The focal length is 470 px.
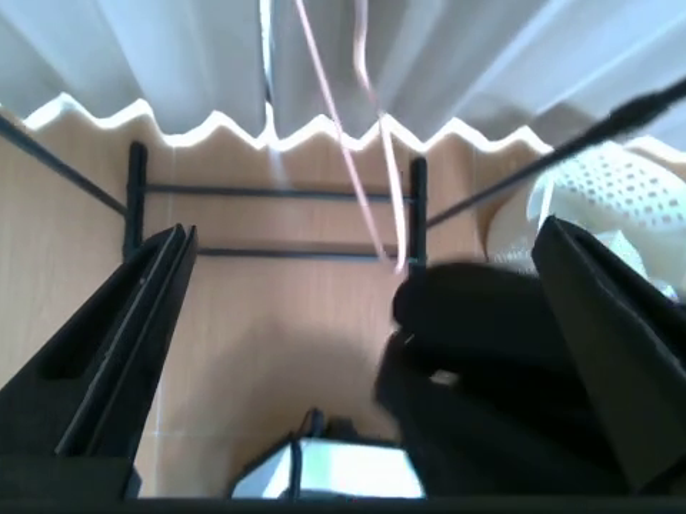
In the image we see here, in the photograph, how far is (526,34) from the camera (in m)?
0.796

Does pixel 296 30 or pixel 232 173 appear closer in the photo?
pixel 296 30

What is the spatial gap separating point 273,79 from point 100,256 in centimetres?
66.2

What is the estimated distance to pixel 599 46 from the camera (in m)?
0.852

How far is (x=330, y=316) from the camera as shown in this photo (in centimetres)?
125.8

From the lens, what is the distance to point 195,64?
3.271 ft

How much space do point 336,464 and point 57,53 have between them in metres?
0.995

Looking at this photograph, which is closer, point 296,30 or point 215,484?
point 296,30

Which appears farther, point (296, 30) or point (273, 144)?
point (273, 144)

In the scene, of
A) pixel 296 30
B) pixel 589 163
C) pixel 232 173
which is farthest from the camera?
pixel 232 173

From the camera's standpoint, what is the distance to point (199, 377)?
1198 millimetres

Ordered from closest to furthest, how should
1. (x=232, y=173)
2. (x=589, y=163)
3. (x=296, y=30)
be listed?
(x=296, y=30)
(x=589, y=163)
(x=232, y=173)

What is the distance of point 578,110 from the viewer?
117.8 cm

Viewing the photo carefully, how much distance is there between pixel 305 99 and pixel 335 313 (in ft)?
1.809

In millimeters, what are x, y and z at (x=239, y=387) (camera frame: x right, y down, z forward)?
(-269, 338, 1207)

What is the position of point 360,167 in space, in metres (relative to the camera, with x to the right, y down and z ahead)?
(0.049, -0.252, 1.319)

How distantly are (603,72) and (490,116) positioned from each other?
0.935 ft

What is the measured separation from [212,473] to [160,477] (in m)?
0.127

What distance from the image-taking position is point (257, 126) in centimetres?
120.2

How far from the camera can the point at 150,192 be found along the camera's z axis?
1.236 m

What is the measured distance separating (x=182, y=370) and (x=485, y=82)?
0.988m

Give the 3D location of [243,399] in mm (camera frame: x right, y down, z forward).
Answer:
(-258, 367, 1204)

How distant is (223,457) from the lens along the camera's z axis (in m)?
1.179
